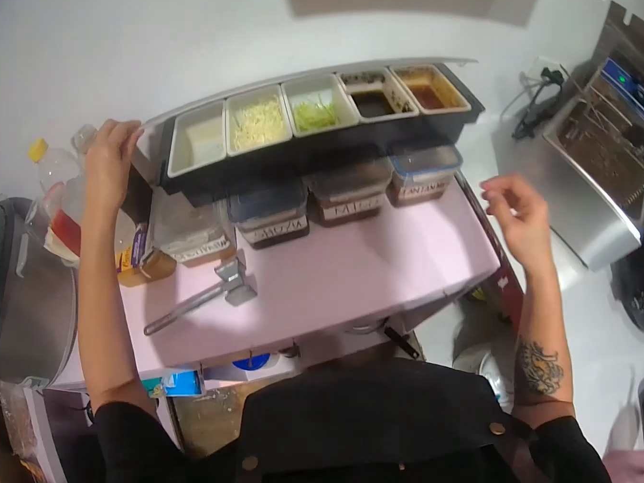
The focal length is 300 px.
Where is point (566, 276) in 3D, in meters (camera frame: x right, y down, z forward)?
(0.497, 0.069, 0.448)

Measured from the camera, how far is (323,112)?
44.3 centimetres

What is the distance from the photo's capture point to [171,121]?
396mm

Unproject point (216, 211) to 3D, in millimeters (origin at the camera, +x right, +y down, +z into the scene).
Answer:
(-162, -46, 432)

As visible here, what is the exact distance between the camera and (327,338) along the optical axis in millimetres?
1108

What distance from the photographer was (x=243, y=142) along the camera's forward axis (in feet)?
1.299

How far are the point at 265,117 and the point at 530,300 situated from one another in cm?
44.0

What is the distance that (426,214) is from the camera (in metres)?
0.526

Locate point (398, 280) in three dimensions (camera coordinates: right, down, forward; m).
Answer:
(0.126, 0.065, 0.477)

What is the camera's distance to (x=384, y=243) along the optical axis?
0.508m

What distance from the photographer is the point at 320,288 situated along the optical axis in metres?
0.479

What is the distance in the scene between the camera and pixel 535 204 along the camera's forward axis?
0.784ft

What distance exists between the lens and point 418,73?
44.0cm
